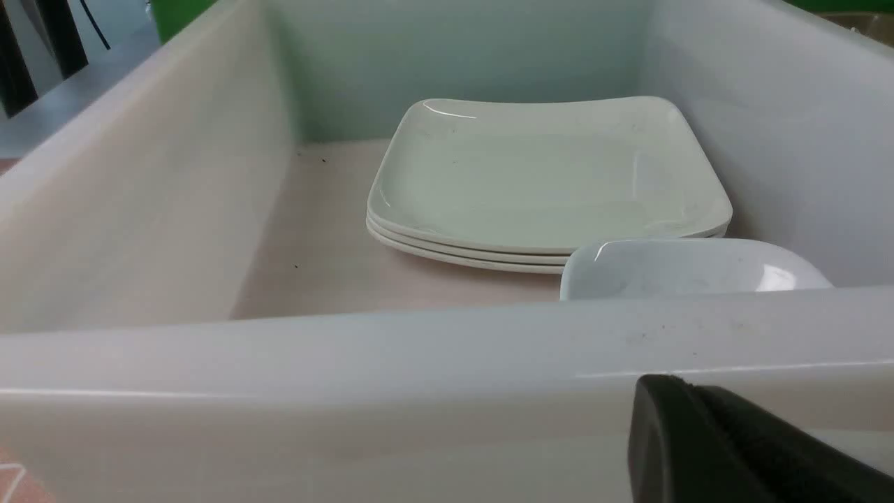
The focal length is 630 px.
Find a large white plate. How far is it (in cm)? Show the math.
Position in the image: (529, 179)
Endpoints: (376, 178), (715, 174)
Apparent span = √((715 − 376)² + (178 − 174)²) = 339 px
Physical span ≈ 23.6 cm
Depth = focal length × physical span ÷ apparent span = 630 × 23.6 ÷ 339 = 43.9 cm
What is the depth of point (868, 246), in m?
0.312
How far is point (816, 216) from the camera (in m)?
0.352
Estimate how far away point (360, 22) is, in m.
0.547
